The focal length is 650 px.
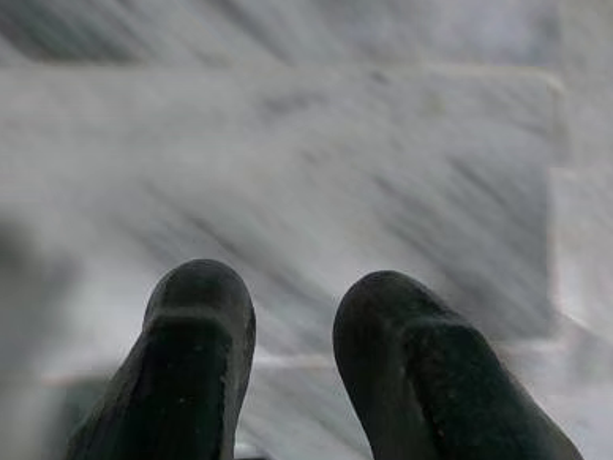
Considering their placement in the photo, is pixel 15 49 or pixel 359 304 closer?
pixel 359 304

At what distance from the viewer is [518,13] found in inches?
32.18

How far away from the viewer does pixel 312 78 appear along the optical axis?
71.2 centimetres

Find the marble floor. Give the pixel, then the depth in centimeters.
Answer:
(210, 149), 66.6 centimeters

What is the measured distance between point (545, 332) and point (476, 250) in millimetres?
119

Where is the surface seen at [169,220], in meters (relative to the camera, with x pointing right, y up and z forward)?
(-0.138, 0.009, 0.642)

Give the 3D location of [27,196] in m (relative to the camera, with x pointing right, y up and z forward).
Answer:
(-0.274, 0.032, 0.612)

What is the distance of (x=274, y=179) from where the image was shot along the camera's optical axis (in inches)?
26.67

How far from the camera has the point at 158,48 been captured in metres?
0.674

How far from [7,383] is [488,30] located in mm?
666

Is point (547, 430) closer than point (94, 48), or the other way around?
point (547, 430)

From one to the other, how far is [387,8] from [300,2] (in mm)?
106

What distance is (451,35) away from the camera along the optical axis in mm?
780

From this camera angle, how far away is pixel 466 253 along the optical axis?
2.362 feet

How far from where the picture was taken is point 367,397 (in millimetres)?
88

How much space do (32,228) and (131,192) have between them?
0.338 feet

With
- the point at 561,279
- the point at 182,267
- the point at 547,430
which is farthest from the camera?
the point at 561,279

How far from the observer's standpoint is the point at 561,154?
2.568 feet
